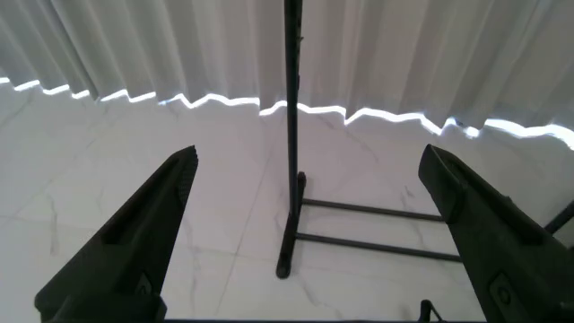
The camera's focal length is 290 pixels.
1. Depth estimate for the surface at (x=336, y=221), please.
About 977 millimetres.
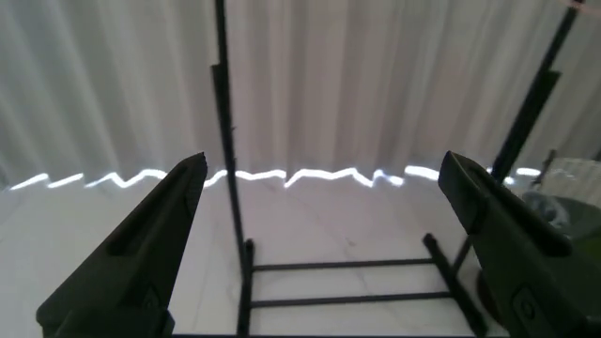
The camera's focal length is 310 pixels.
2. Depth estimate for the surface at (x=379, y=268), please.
About 1105 millimetres.
